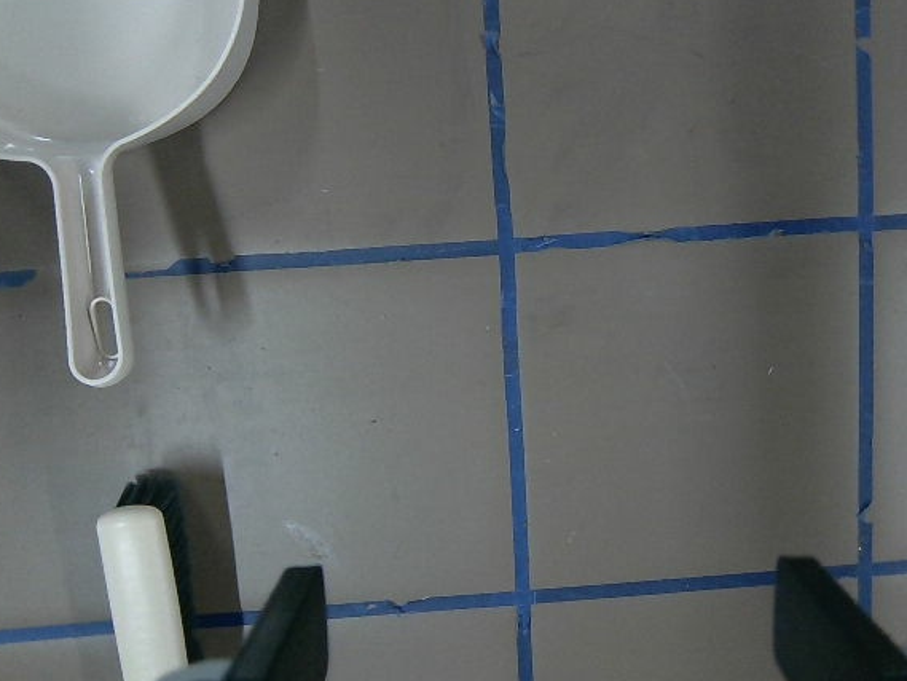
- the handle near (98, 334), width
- 1.3 inches
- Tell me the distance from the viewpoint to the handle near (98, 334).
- 15.7 inches
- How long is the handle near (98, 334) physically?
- 4.9 inches
